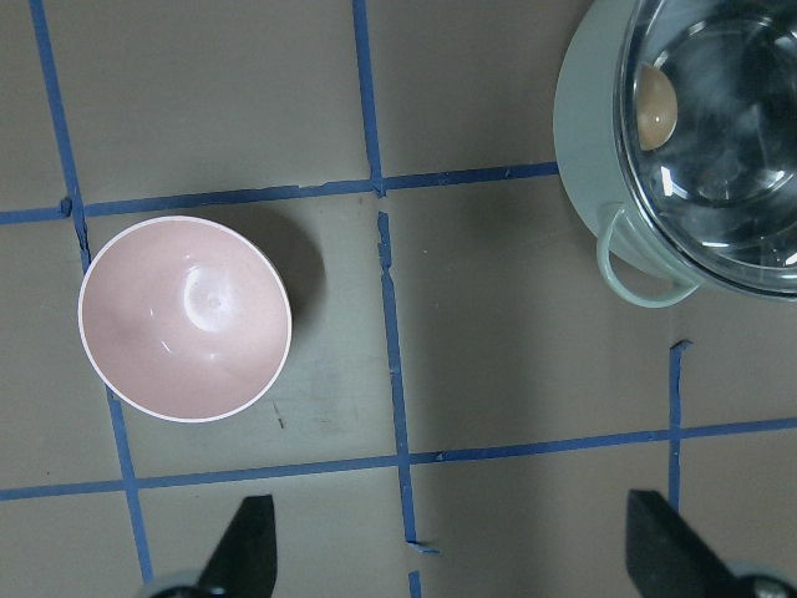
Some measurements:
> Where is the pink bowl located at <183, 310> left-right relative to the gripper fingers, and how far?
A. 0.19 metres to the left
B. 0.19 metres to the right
A
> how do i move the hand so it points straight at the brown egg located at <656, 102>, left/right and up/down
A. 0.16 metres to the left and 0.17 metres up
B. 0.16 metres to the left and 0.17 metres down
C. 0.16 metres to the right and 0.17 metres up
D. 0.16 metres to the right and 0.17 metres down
C
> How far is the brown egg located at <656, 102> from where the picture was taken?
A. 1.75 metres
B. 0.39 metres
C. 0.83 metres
B
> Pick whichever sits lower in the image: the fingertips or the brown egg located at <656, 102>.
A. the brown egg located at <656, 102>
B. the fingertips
B
